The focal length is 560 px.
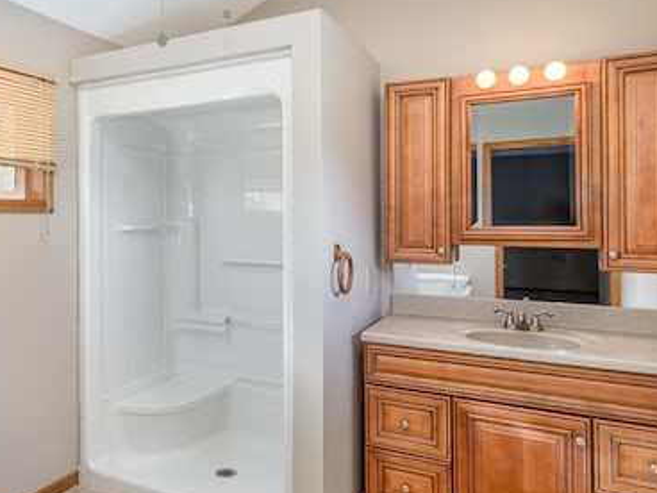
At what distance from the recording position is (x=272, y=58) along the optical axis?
2.31 meters

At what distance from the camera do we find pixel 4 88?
2298 mm

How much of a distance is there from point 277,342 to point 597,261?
1.78 m

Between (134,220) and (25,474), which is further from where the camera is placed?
(134,220)

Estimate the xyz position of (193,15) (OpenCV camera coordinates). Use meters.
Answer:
(-0.76, -1.31, 3.02)

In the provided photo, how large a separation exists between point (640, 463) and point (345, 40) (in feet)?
6.49

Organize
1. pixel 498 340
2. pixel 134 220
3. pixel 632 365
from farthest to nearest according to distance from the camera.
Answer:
pixel 134 220, pixel 498 340, pixel 632 365

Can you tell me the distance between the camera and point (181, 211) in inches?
143

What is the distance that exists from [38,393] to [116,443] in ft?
1.95

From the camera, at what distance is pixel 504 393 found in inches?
95.4

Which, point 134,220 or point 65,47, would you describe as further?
point 134,220

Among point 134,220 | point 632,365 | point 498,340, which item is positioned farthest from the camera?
point 134,220

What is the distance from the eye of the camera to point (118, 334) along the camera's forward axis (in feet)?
10.3

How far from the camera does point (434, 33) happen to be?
293cm

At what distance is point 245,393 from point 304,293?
60.5 inches

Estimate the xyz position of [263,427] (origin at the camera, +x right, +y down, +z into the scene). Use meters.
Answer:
(-0.42, 1.11, 3.51)

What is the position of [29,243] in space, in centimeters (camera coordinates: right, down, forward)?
(-142, -1, 248)

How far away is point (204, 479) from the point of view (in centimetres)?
291

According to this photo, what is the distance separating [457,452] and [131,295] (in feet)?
6.42

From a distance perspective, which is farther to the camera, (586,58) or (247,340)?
(247,340)

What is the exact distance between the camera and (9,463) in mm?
2447

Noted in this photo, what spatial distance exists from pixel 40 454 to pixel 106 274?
951 mm

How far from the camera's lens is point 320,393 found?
7.54ft
